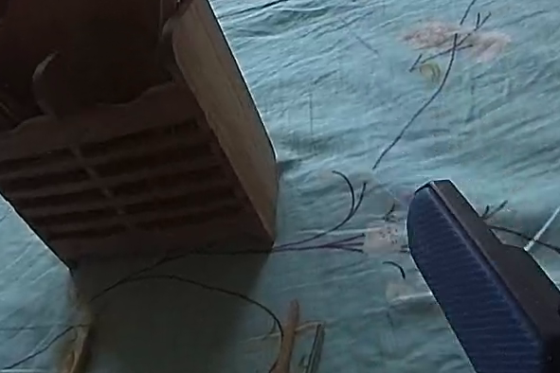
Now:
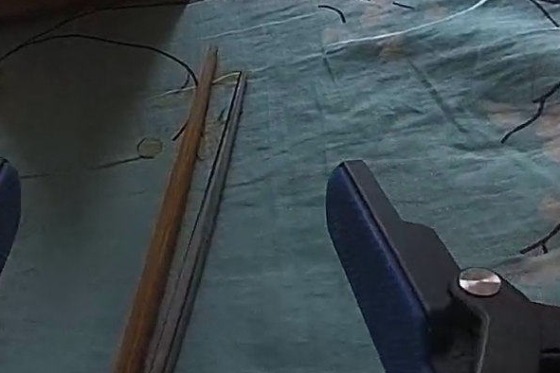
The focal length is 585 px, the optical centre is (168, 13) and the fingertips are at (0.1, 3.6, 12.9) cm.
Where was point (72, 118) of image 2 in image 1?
[174, 353]
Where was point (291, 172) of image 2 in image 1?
out of view
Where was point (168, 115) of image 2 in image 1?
[258, 357]
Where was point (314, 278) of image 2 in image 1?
out of view
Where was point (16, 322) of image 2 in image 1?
out of view
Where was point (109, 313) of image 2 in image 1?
out of view
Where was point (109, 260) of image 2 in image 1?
out of view
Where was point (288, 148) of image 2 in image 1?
out of view
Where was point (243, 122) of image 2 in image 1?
[320, 366]
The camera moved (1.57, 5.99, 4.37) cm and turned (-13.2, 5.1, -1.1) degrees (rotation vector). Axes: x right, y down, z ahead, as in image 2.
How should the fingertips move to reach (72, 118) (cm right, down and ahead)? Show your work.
In image 1: (174, 353)
Lens distortion: too large to triangulate
Depth by eye ≈ 22.6 cm
Right of the camera = (x − centre x) × depth ÷ focal length = (72 − 168) × 22.6 ÷ 585 = -3.7 cm
Down from the camera = (y − centre y) × depth ÷ focal length = (118 − 13) × 22.6 ÷ 585 = 4.1 cm
Offset = (right, down, depth) − fingertips = (-3.7, 4.1, 22.6) − (0.1, 3.6, 12.9) = (-3.8, 0.5, 9.7) cm
Between the fingers? no
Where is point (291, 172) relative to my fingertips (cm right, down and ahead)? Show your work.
In image 1: out of view, so can't triangulate
Depth by eye ≈ 17.1 cm
Right of the camera ≈ 3.7 cm
Down from the camera ≈ 4.9 cm
Offset = (right, down, depth) − fingertips = (3.7, 4.9, 17.1) − (0.1, 3.6, 12.9) = (3.6, 1.3, 4.2) cm
Between the fingers? no
